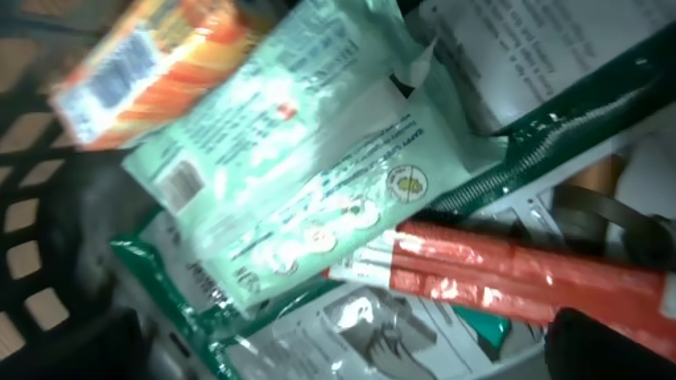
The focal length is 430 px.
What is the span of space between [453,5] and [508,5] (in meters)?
0.02

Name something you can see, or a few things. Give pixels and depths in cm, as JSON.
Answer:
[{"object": "mint-green pouch", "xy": [297, 180], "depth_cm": 14.4}, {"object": "red stick packet", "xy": [535, 277], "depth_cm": 14.3}, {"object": "orange box", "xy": [147, 40], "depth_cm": 12.4}]

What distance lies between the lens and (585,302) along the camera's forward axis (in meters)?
0.14

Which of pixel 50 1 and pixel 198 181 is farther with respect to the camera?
pixel 198 181

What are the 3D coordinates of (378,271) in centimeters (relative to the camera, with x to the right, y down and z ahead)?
(1.5, 3.0, 16.0)

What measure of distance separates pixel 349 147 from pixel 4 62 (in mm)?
101

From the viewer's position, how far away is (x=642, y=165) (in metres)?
0.13

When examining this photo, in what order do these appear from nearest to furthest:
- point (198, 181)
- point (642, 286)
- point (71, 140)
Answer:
point (642, 286), point (198, 181), point (71, 140)

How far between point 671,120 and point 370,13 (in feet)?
0.32

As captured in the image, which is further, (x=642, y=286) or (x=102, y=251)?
(x=102, y=251)

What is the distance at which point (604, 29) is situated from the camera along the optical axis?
128 millimetres

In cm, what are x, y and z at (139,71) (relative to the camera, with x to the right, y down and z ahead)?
(-5.9, -3.5, 12.7)

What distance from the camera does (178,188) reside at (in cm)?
16.5

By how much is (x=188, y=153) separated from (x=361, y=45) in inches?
2.92

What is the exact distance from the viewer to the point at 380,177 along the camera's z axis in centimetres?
13.6

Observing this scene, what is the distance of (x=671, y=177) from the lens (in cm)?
13.2

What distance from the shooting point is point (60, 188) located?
0.21 metres

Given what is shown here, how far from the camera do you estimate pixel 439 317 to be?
0.562 feet
